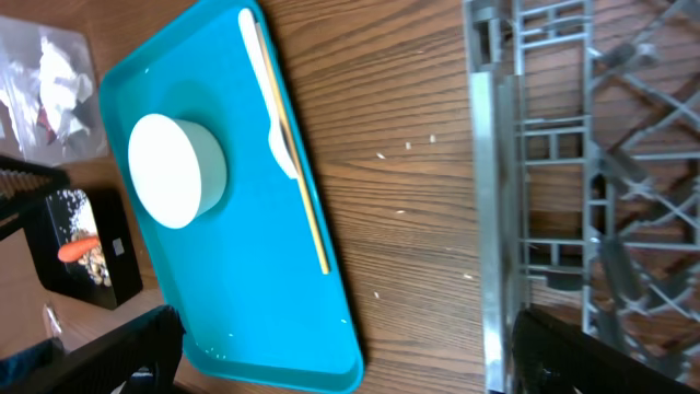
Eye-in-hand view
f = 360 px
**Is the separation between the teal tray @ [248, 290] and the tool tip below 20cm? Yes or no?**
no

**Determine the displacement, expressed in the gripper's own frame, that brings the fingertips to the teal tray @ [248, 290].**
left: 11.6cm, then down: 20.2cm, then forward: 25.8cm

